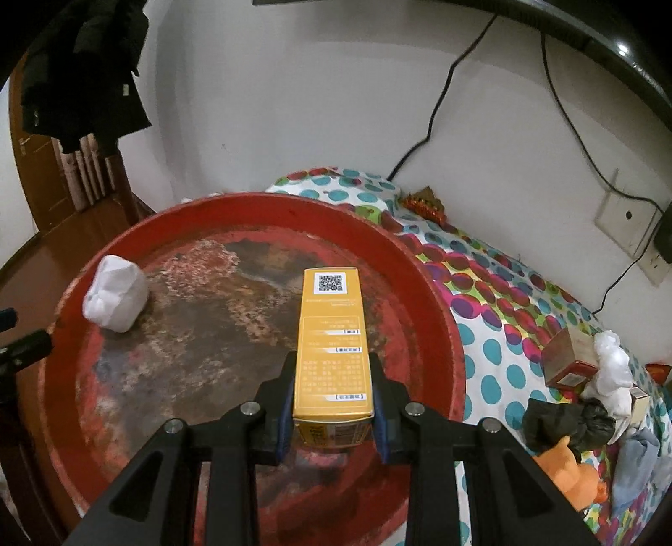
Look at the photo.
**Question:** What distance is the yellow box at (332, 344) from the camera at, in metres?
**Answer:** 0.106 m

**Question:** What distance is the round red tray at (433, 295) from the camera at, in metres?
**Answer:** 0.178 m

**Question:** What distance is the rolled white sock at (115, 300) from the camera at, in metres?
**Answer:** 0.149 m

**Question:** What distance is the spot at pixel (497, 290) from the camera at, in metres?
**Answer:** 0.248 m

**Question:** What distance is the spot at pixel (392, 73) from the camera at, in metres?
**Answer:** 0.249 m

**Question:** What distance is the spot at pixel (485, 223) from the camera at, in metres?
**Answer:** 0.303 m

